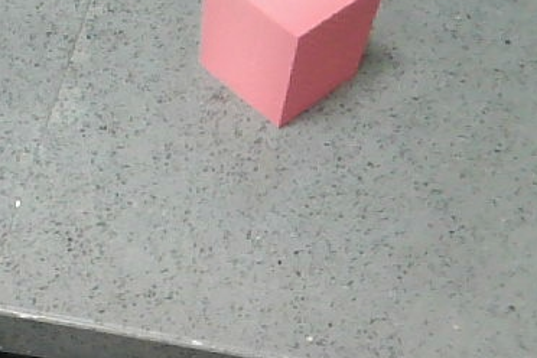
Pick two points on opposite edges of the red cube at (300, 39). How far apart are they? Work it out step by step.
Physical span ≈ 8.3 cm
Edge pixels: (202, 39), (367, 39)
Span in the image = 367 - 202 = 165 px
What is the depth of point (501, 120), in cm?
37.3
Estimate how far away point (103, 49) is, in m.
0.393
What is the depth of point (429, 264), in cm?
32.9
